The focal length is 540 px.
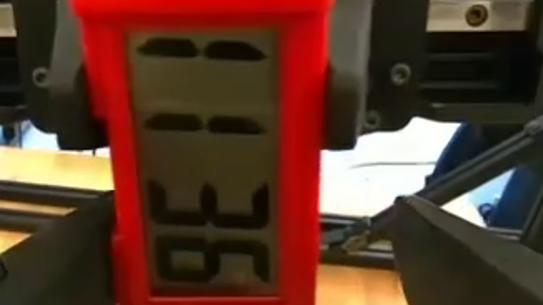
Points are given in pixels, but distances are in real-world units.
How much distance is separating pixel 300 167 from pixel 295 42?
20mm

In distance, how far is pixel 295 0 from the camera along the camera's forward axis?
72mm

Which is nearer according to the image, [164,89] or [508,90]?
[164,89]

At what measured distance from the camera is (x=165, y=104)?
0.262 feet

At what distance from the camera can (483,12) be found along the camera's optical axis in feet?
0.51

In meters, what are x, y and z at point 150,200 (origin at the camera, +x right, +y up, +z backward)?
(-0.020, -0.008, -0.087)

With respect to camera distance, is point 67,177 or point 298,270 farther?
point 67,177

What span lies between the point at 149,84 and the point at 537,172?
682mm

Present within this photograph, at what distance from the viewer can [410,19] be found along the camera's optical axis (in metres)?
0.14

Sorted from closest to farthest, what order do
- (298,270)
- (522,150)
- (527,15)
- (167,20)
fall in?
(167,20), (298,270), (527,15), (522,150)

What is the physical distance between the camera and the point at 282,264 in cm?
9.4

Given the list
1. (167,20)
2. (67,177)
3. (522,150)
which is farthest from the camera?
(67,177)

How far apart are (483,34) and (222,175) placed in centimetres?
11.1

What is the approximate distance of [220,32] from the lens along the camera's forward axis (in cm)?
7.5

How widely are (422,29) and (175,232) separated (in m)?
0.09

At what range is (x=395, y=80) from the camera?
5.77 inches

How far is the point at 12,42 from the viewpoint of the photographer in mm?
153

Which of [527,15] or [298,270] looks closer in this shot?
[298,270]

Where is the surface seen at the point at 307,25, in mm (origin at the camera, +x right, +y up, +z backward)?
(5, 18, -75)

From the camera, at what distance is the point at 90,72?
77mm

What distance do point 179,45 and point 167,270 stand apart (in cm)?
4.0

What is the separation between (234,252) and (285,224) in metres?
0.01

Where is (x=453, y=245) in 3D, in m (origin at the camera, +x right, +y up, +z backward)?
(0.028, -0.014, -0.088)
